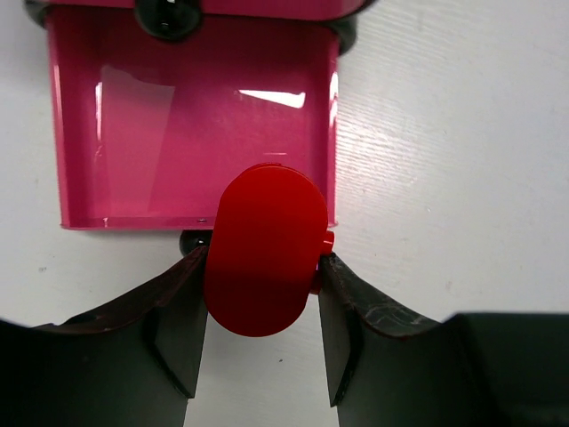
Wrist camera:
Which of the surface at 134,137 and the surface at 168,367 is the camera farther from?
the surface at 134,137
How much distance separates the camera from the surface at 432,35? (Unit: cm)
about 25.4cm
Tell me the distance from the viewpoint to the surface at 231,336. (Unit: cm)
about 26.2cm
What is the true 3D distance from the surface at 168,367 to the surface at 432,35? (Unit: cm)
about 27.8cm
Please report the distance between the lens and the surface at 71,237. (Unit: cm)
about 25.5cm
